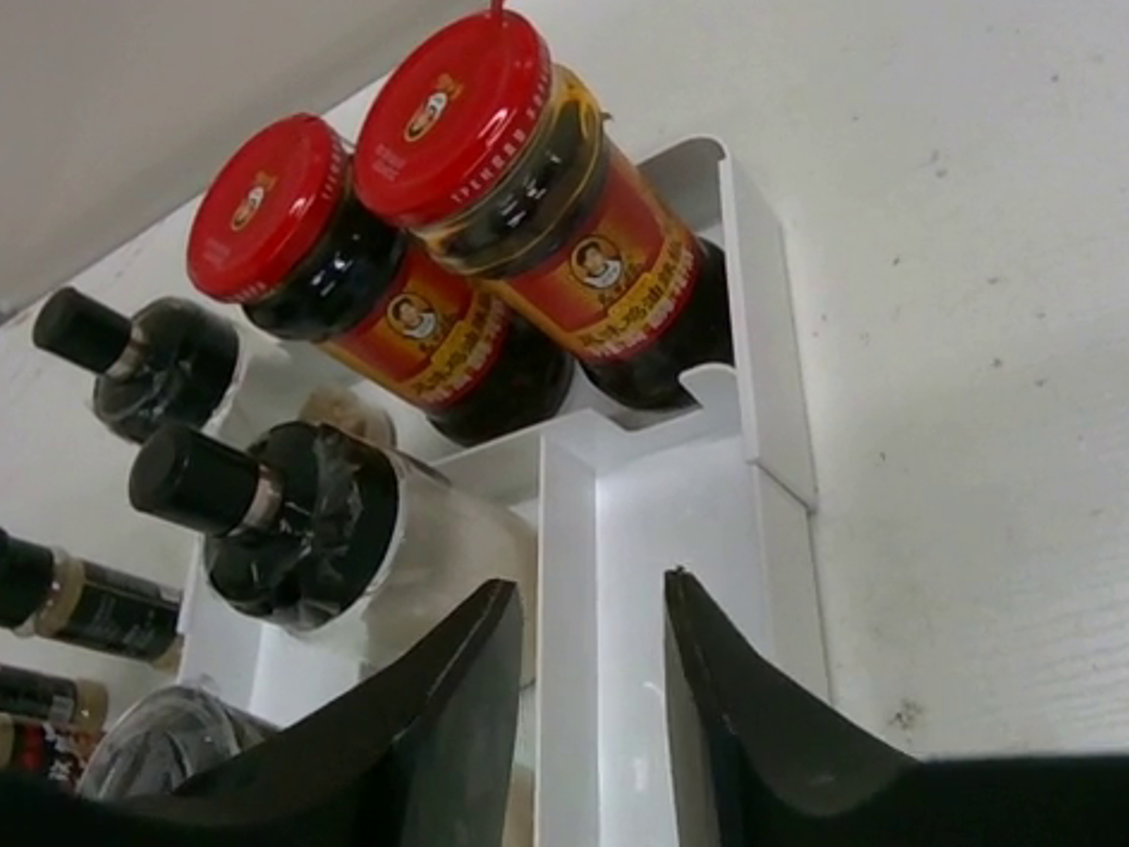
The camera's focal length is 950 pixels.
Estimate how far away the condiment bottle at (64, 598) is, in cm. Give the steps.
Real span ≈ 3.6 cm
Endpoints: (55, 639), (75, 558)
Span in the image = √((75 - 55)² + (639 - 558)²) = 83 px
Distance from the camera = focal length · real span / span in the image = 950 · 3.6 / 83 = 41.2 cm
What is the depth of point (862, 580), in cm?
28.1
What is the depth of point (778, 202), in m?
0.357
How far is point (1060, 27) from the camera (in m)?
0.318
